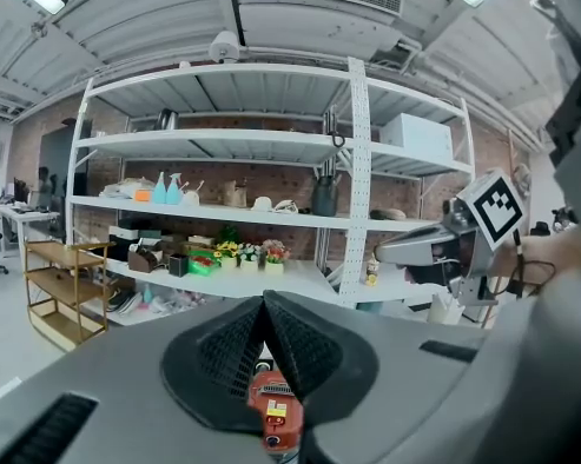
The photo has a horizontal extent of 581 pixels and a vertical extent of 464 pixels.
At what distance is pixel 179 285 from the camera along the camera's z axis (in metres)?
0.867

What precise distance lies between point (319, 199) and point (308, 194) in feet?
2.010

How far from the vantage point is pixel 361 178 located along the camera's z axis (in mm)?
880

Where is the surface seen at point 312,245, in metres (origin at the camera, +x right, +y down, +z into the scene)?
(0.201, 0.122, 1.614)

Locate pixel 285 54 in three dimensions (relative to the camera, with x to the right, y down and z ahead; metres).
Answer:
(0.018, -1.602, 1.163)

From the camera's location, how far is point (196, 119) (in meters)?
1.256

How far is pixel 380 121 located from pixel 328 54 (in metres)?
0.788

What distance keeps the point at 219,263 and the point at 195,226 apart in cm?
53.3

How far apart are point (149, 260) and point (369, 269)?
1.328 meters

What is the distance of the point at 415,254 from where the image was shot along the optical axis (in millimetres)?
206

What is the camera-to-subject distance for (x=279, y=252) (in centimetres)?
113.5

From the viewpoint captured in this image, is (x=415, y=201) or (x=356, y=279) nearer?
(x=356, y=279)

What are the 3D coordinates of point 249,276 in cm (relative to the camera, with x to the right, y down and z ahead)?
(-25.5, 28.5, 110.3)

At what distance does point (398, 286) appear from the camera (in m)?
1.139

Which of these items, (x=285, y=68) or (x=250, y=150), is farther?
(x=250, y=150)

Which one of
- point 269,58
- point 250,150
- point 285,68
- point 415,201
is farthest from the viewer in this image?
point 415,201

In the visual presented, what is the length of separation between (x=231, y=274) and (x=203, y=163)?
3.272 ft

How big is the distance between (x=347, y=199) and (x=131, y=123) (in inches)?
88.34

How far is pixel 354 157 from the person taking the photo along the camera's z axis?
0.856 meters

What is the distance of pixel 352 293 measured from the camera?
97.9cm

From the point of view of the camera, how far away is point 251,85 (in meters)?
0.905

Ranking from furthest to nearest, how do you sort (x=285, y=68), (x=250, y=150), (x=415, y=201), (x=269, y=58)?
(x=415, y=201), (x=269, y=58), (x=250, y=150), (x=285, y=68)
